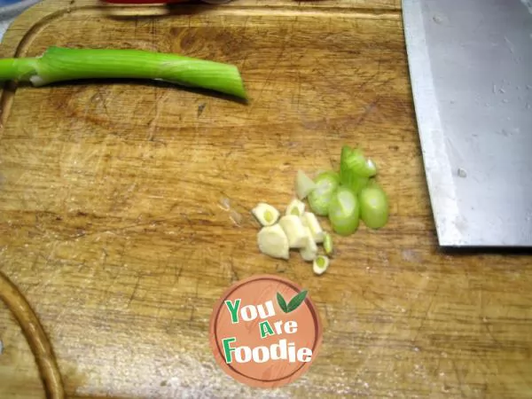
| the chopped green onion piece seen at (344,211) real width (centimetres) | 1.5 |
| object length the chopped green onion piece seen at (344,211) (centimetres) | 2.5 |
